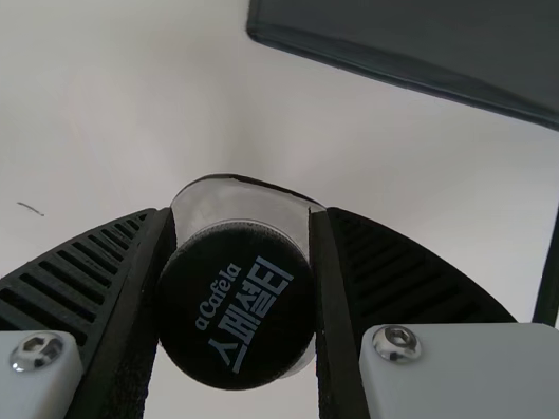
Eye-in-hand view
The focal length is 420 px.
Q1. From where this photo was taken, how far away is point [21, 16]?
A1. Roughly 321 millimetres from the viewpoint.

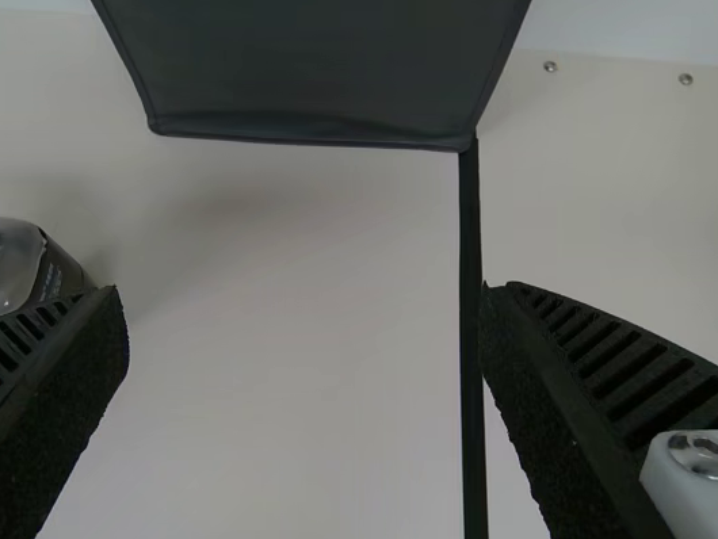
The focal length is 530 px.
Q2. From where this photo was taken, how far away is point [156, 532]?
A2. Roughly 365 millimetres from the viewpoint.

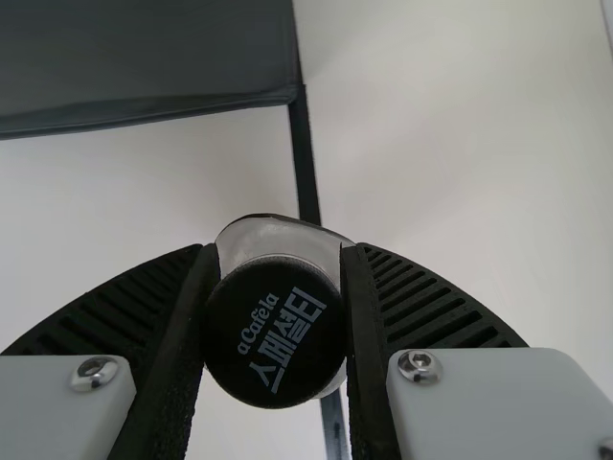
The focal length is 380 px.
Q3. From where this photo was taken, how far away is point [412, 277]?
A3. Roughly 98 millimetres from the viewpoint.

